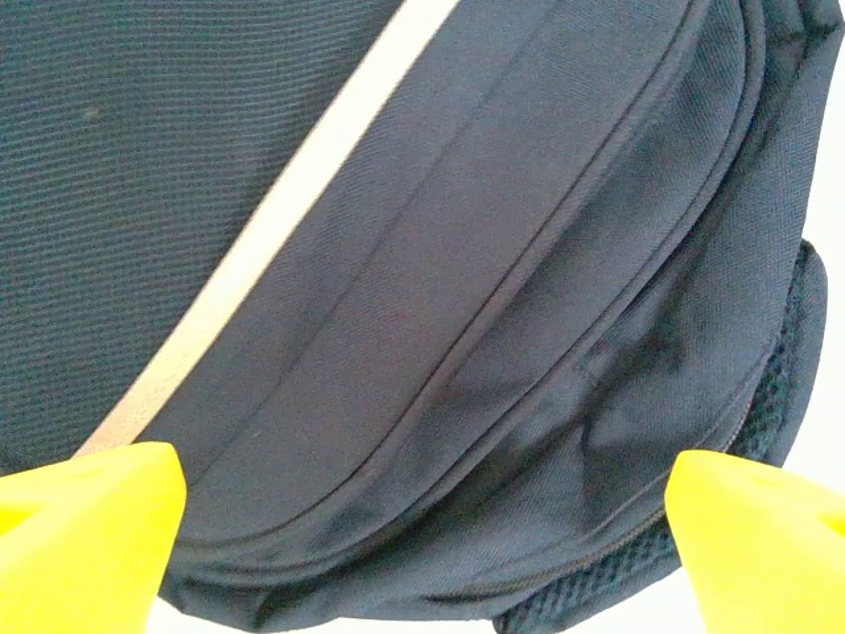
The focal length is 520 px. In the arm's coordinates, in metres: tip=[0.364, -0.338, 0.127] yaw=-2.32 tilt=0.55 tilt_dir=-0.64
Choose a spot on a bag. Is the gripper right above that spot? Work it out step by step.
Bag: at (549, 283)
Where the gripper would land: (437, 429)
Error right in the image ~ 0.031 m
Error up in the image ~ 0.042 m
Image right, in the arm's axes = (cos(yaw), sin(yaw)) = (cos(-2.32), sin(-2.32)) = (-0.681, -0.732)
Image up, in the arm's axes = (-sin(yaw), cos(yaw)) = (0.732, -0.681)
Move = error right * image right + error up * image up = 0.031 * (-0.681, -0.732) + 0.042 * (0.732, -0.681) = (0.010, -0.051) m
New position = tip + move = (0.364, -0.338) + (0.010, -0.051) = (0.374, -0.389) m
Length of the move = sqrt(0.010**2 + (-0.051)**2) = 0.052 m
Lined up (within 0.02 m)? 0.052 >= 0.02, so no
